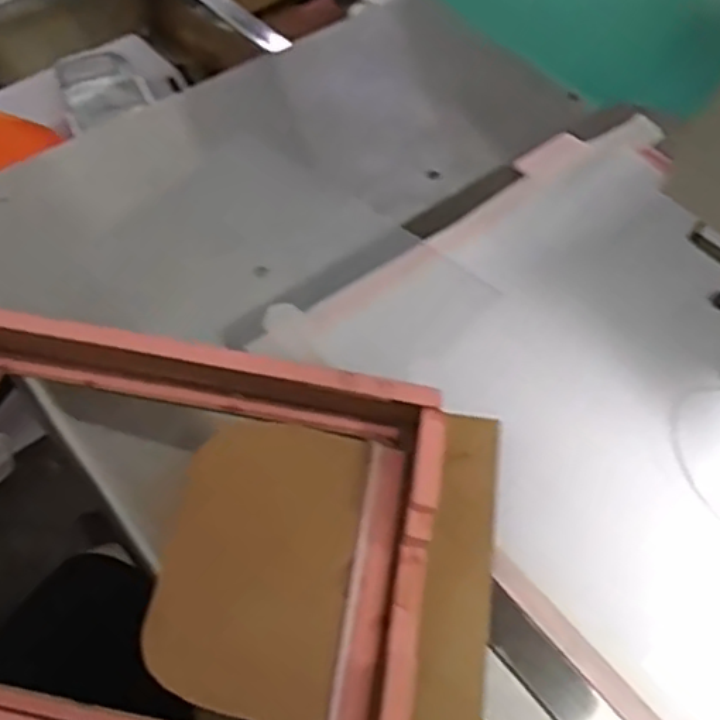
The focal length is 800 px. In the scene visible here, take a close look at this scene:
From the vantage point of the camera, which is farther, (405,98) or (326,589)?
(405,98)

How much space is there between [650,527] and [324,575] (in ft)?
0.582

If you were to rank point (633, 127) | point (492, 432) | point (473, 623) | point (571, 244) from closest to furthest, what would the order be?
point (473, 623)
point (492, 432)
point (571, 244)
point (633, 127)

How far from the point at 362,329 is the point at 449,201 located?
127 millimetres

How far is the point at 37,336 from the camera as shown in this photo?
43.1 centimetres

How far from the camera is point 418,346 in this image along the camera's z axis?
0.484m

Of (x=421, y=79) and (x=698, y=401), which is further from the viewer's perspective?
(x=421, y=79)

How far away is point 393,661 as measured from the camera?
0.362 m

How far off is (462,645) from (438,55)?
0.459 meters

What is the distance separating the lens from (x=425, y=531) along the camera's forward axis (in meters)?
0.393

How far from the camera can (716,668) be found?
1.335 ft

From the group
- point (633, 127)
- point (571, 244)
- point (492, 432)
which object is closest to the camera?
point (492, 432)

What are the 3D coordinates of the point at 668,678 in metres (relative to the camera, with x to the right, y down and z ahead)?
(0.147, 0.154, 0.403)

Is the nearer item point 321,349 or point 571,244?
point 321,349

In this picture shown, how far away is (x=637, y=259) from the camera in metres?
0.518

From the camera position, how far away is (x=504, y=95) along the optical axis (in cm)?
62.5

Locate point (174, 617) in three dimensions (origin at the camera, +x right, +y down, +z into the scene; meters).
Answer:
(-0.087, 0.120, 0.367)

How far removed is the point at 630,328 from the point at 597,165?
134 millimetres

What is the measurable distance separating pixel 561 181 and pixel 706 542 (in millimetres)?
250

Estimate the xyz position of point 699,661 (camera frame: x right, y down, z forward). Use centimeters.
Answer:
(16.4, 14.7, 40.8)

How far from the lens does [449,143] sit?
23.03 inches

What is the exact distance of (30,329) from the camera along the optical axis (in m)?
0.428

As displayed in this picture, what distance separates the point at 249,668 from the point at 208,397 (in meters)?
0.147
